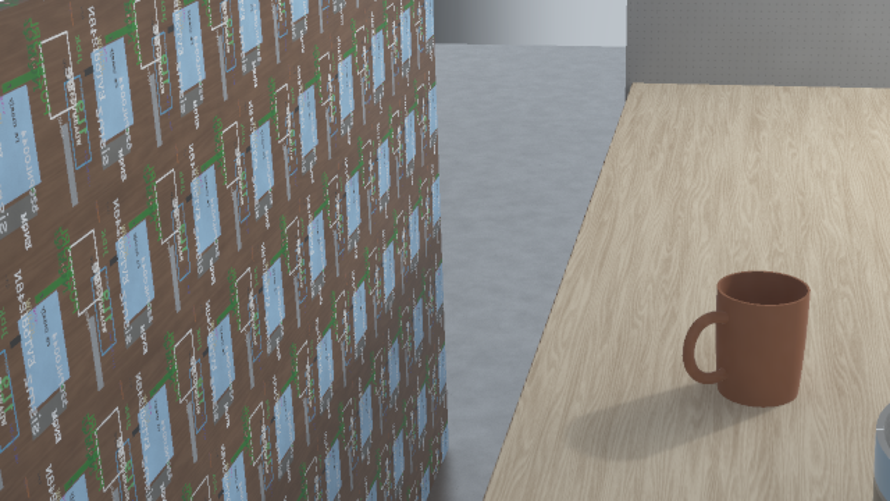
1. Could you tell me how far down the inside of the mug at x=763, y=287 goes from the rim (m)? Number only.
0.089
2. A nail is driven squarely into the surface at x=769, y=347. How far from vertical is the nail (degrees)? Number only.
88
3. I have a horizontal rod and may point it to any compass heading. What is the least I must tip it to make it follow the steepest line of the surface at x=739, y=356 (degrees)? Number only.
87
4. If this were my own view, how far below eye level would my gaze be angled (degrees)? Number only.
21
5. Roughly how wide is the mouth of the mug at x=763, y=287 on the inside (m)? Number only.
0.071
